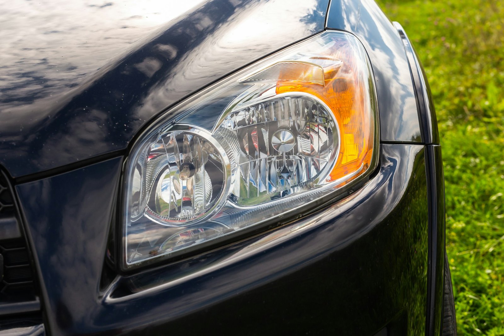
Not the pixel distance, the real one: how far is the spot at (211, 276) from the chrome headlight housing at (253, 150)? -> approximately 0.220 m
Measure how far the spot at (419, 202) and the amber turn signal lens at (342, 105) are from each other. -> approximately 0.210 m
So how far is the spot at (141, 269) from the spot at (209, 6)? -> approximately 0.506 m
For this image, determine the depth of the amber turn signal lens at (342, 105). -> approximately 1.207 m
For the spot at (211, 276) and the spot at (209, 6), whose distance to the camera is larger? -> the spot at (209, 6)
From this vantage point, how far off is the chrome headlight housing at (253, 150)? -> approximately 1.181 m
